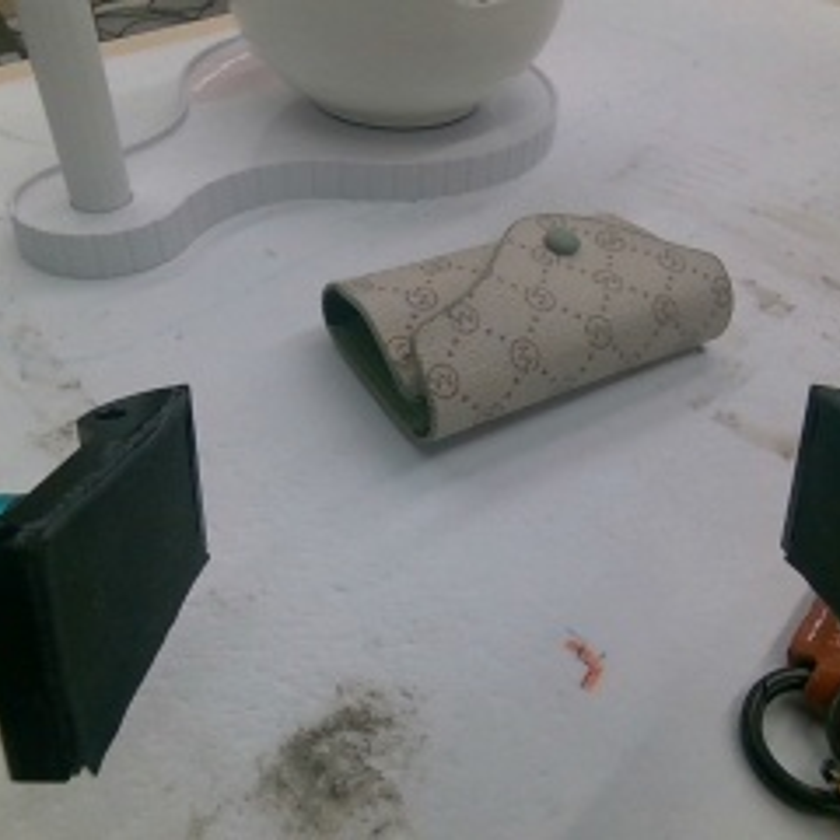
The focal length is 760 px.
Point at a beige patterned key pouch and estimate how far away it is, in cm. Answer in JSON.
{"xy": [474, 330], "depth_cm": 19.0}
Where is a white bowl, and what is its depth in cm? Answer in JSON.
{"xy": [397, 61], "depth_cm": 27.3}
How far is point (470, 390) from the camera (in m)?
0.187
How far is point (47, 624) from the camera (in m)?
0.067
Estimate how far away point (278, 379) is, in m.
0.218
